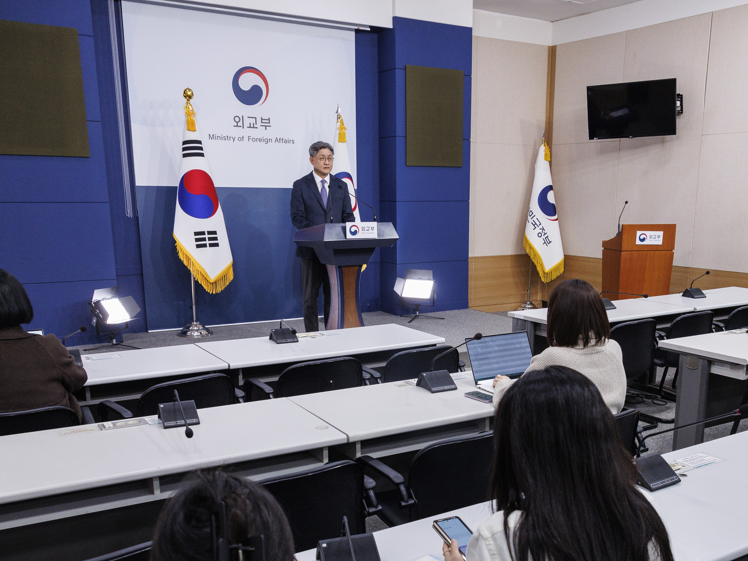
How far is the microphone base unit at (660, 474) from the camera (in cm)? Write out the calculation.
Edges: (638, 483), (674, 470)
Physical size ≈ 11.3 cm
Apparent size = sqrt((674 - 638)^2 + (483 - 470)^2) = 38 px
Focal length ≈ 720 px
Depth = focal length * physical size / apparent size = 720 * 11.3 / 38 = 214.1 cm
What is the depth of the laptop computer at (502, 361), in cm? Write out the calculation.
Edges: (470, 363), (530, 350)
Physical size ≈ 27.6 cm
Apparent size = sqrt((530 - 470)^2 + (363 - 350)^2) = 61 px
Depth = focal length * physical size / apparent size = 720 * 27.6 / 61 = 325.8 cm
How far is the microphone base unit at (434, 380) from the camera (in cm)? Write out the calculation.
Edges: (416, 385), (453, 380)
Physical size ≈ 16.6 cm
Apparent size = sqrt((453 - 416)^2 + (385 - 380)^2) = 37 px
Depth = focal length * physical size / apparent size = 720 * 16.6 / 37 = 323.0 cm
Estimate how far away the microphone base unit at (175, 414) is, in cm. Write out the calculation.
Edges: (158, 416), (196, 411)
Physical size ≈ 14.2 cm
Apparent size = sqrt((196 - 158)^2 + (416 - 411)^2) = 38 px
Depth = focal length * physical size / apparent size = 720 * 14.2 / 38 = 269.1 cm
